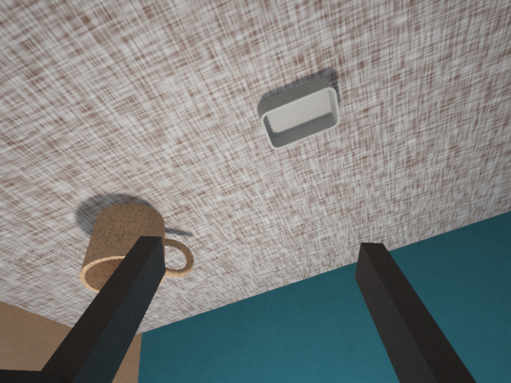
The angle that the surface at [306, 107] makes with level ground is 0 degrees.
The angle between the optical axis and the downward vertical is 47 degrees.
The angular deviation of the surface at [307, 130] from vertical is 0 degrees.
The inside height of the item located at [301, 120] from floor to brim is 0.8 inches.
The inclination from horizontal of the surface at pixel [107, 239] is 88 degrees.
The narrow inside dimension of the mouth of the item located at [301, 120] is 1.8 inches.
